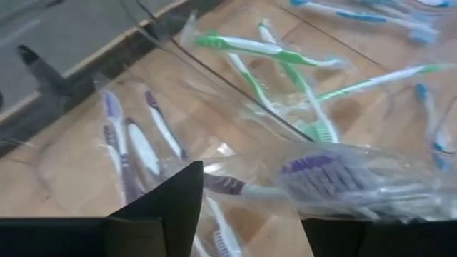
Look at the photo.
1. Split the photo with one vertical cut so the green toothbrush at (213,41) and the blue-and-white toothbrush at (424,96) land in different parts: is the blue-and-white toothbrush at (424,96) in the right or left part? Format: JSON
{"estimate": "right"}
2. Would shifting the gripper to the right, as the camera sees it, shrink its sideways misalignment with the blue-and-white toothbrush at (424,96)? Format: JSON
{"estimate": "yes"}
